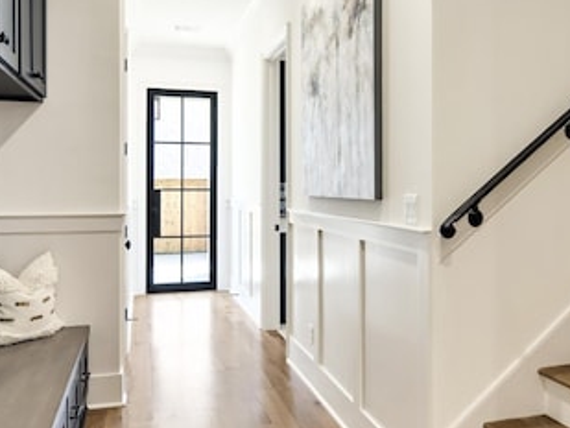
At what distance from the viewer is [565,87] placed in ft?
7.21

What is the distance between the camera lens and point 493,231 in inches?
84.6

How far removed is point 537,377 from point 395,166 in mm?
967

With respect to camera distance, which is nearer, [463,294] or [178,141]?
[463,294]

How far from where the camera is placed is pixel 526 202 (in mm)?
2177

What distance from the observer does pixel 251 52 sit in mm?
5337

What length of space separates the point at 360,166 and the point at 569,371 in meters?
1.18

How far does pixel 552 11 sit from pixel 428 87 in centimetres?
58

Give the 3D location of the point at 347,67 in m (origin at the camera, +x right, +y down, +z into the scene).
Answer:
(0.30, -0.70, 2.84)

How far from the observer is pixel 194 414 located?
325 centimetres

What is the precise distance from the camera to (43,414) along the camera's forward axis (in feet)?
6.95

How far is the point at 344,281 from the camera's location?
3060 millimetres

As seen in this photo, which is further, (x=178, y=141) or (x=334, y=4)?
(x=178, y=141)

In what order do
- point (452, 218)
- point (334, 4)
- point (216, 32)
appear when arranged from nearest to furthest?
point (452, 218), point (334, 4), point (216, 32)

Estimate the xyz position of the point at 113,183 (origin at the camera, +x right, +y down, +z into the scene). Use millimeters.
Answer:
(-947, -170, 3363)

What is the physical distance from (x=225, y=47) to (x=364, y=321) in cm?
461

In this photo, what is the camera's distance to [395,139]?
2404 millimetres

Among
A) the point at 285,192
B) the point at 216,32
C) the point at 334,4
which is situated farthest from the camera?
the point at 216,32

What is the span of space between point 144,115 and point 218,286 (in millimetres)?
2107

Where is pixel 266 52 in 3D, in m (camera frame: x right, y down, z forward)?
(-0.14, -1.27, 4.70)

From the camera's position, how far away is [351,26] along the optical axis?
110 inches

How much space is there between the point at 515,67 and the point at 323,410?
2077 millimetres

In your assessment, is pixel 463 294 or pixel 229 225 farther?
pixel 229 225
